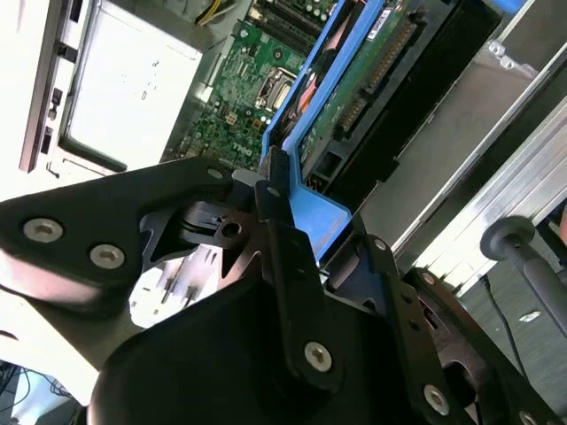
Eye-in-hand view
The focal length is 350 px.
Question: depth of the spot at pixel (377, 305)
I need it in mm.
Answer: 98 mm

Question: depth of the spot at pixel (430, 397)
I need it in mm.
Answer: 70 mm

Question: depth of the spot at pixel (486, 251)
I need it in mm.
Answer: 554 mm

